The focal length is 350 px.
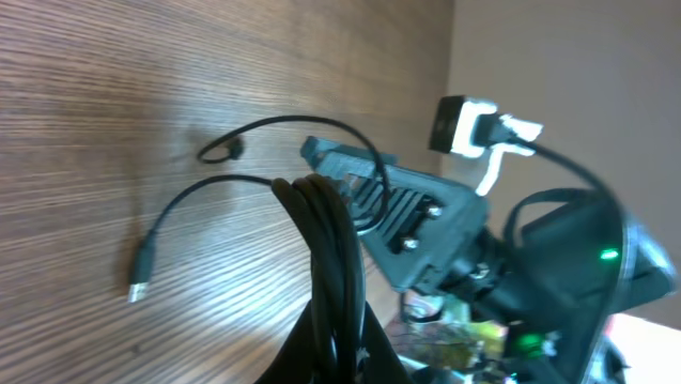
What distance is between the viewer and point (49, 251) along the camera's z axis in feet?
0.635

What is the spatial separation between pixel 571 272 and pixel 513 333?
0.066 meters

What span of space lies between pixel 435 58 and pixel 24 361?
748mm

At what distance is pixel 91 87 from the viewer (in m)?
0.200

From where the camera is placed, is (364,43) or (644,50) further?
(644,50)

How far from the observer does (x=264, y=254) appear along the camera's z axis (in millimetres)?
348

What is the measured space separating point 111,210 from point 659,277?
0.338 m

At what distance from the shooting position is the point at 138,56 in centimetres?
22.0

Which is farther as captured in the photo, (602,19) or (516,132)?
(602,19)

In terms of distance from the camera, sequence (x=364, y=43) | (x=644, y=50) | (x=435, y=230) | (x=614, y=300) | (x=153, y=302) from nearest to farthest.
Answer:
(x=435, y=230) → (x=614, y=300) → (x=153, y=302) → (x=364, y=43) → (x=644, y=50)

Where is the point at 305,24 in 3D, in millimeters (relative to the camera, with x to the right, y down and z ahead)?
(-36, -172, 355)

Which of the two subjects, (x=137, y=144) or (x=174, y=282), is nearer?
(x=137, y=144)

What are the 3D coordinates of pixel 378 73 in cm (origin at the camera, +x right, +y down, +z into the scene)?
(5.6, -17.3, 50.7)

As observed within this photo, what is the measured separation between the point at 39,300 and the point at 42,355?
0.111 feet

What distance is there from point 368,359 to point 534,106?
825mm

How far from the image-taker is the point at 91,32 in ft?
0.647

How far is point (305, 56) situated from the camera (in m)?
0.362

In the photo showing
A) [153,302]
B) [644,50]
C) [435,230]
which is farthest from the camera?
[644,50]

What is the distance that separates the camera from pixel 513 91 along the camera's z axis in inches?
29.87

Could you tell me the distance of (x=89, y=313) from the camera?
0.215m

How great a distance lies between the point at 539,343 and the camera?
0.239 meters

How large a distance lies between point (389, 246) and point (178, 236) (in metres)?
0.169

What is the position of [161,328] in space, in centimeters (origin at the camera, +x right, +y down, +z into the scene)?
(-13.5, 10.4, 26.0)
